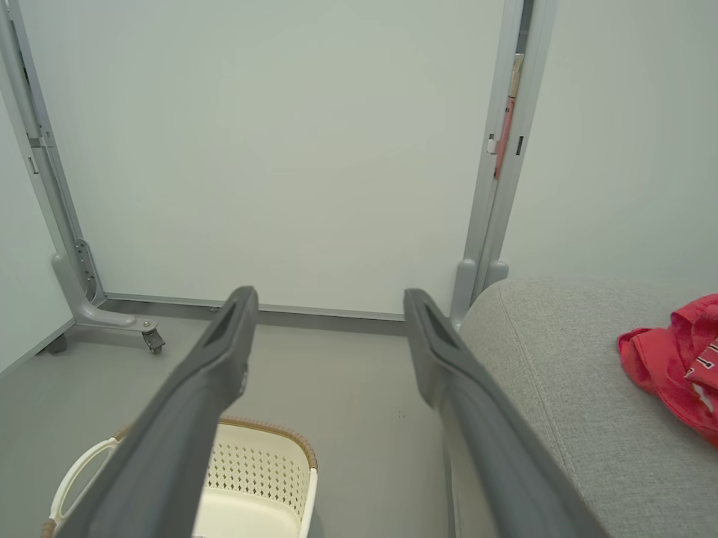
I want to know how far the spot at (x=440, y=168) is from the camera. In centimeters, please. Approximately 76.6 cm.
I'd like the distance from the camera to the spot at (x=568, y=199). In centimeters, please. Estimated at 77.4 cm.
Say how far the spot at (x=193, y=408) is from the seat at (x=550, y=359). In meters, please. Around 0.398 m, point to point.
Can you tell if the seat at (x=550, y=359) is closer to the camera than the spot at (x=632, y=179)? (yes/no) Yes
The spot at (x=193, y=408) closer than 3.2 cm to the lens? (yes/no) No
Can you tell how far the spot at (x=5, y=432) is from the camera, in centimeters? 64.0 cm from the camera.
